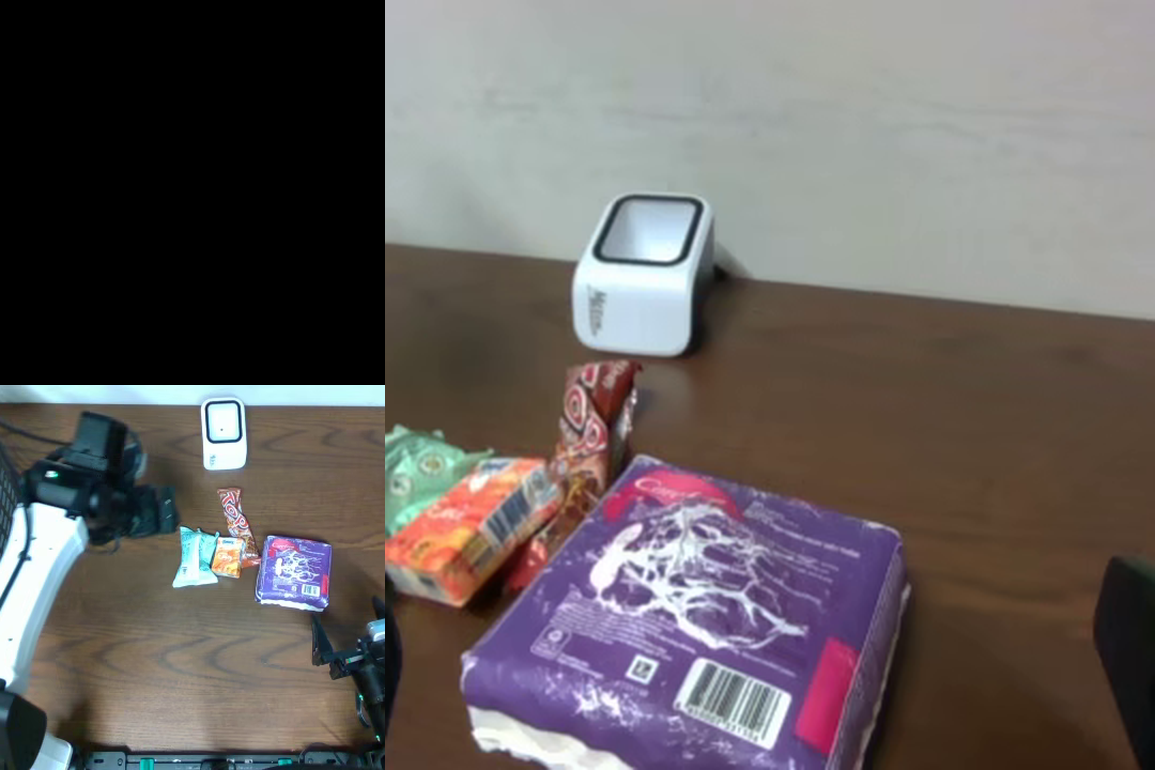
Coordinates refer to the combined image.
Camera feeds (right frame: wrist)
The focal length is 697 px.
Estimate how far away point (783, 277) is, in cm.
59.8
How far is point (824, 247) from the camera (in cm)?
57.4
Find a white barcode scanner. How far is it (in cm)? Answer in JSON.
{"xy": [644, 272], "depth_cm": 46.6}
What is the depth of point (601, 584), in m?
0.241
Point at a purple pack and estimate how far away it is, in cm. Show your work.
Location: (696, 610)
Edges: (524, 590), (885, 696)
Size in the image = √((885 - 524)² + (696 - 590)²) = 376 px
Physical size ≈ 13.2 cm
Depth = focal length × physical size / size in the image = 697 × 13.2 / 376 = 24.5 cm
